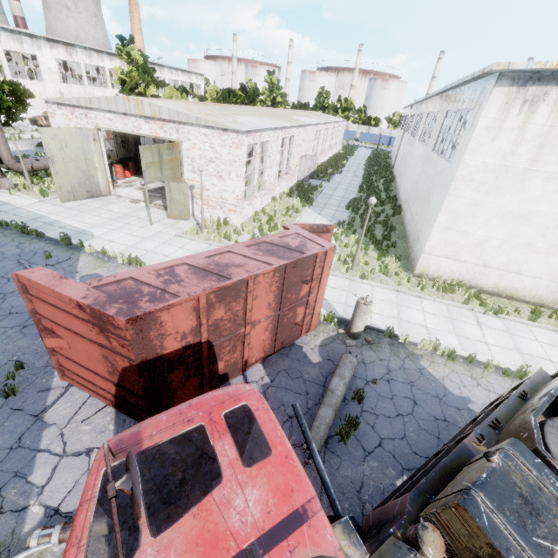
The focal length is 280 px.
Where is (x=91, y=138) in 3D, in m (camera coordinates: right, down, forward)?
(-10.84, -8.16, 16.17)

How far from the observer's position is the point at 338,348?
8828 mm

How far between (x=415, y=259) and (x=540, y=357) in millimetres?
5976

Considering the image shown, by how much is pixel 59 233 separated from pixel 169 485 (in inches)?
480

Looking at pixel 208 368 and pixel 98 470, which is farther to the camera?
pixel 208 368

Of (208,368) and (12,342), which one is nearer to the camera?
(208,368)

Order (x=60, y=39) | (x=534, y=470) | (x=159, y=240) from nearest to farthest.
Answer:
(x=534, y=470)
(x=159, y=240)
(x=60, y=39)

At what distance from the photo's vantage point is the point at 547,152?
9781mm

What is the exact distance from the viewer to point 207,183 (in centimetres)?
1571

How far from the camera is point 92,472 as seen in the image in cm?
258

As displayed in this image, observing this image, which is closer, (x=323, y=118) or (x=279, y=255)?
(x=279, y=255)

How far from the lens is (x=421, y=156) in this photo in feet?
64.4

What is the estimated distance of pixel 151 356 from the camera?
521 cm

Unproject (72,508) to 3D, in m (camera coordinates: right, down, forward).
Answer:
(-3.56, 3.96, 4.81)

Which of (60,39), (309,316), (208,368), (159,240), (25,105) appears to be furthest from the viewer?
(60,39)

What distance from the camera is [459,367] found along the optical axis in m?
8.70

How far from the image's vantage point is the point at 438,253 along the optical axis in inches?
493

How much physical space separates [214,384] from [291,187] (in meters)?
19.9

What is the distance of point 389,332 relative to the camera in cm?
948

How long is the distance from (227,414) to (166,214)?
1513cm

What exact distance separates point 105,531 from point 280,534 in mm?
3870

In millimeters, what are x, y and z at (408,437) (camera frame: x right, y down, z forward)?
(3065, 3747, 6605)

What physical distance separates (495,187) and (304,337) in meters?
9.40
